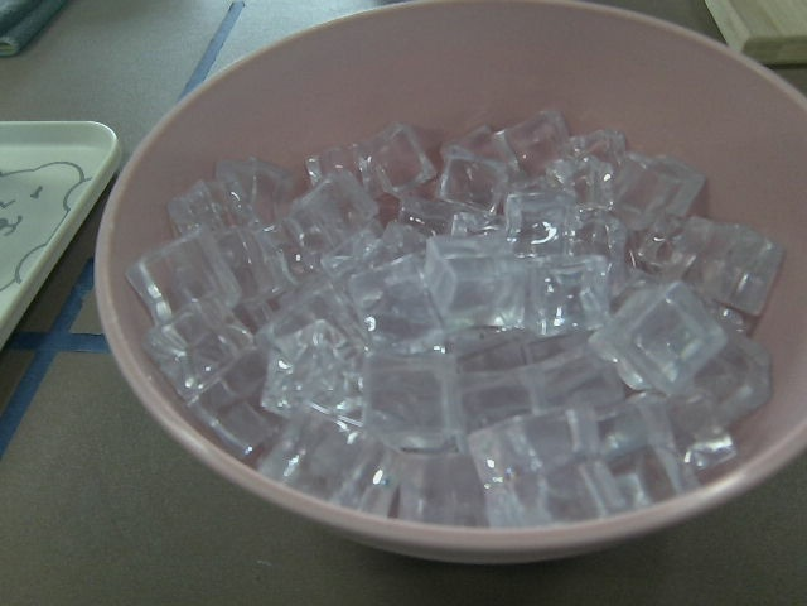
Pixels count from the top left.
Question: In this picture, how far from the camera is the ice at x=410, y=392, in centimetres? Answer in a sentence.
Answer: The ice at x=410, y=392 has a depth from the camera of 14.7 centimetres.

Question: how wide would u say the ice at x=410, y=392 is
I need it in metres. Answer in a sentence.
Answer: For the ice at x=410, y=392, the width is 0.023 metres.

